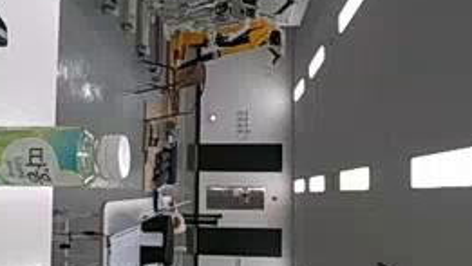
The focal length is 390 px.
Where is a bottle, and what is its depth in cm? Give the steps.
Location: (31, 156)
Opposite edges: (27, 129), (27, 185)
Size in pixels = 185 - 129 = 56 px
True size: about 4.8 cm
Distance = focal length * true size / size in pixels = 390 * 4.8 / 56 = 33.4 cm
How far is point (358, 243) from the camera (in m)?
4.883
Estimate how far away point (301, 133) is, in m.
6.907
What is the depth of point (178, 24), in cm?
543.1
